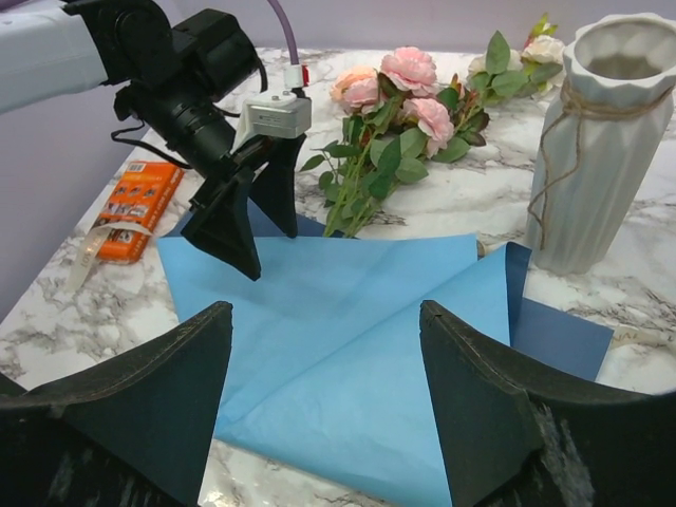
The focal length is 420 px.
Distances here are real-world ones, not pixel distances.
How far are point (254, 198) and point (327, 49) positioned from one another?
423 mm

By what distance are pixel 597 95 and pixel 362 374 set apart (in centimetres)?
28.8

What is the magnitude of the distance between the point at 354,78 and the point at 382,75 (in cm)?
10.4

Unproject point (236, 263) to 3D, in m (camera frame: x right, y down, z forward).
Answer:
(-0.103, 0.008, 0.409)

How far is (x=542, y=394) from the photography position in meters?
0.064

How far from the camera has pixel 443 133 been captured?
516 millimetres

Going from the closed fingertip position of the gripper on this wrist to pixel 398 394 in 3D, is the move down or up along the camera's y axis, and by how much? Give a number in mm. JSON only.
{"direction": "down", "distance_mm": 103}

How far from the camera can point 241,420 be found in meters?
0.411

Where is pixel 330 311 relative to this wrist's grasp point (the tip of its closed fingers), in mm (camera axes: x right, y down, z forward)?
(-7, 45, 341)

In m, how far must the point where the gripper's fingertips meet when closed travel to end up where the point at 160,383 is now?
0.068

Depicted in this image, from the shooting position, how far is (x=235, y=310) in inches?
20.27

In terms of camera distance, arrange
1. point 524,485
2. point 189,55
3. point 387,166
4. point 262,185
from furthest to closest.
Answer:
point 387,166 > point 262,185 > point 189,55 > point 524,485

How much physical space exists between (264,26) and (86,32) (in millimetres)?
563

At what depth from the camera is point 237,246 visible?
1.298 ft

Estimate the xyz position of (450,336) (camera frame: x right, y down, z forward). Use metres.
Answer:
(0.028, 0.021, 0.106)

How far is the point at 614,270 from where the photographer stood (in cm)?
42.5

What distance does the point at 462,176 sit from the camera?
53.5 centimetres

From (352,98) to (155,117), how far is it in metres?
0.264

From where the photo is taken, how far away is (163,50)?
1.103 feet

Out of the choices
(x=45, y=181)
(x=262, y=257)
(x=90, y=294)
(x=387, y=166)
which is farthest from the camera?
(x=45, y=181)

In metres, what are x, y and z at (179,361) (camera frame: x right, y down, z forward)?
(-0.039, 0.026, 0.100)

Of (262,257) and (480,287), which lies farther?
(262,257)

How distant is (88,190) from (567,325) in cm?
77.3

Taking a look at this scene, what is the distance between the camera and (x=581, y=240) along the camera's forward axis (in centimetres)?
37.6

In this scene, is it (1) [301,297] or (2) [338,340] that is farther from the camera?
(1) [301,297]

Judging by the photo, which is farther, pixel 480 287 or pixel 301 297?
pixel 301 297

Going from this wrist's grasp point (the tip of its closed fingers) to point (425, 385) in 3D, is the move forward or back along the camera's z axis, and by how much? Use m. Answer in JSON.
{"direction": "forward", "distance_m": 0.215}
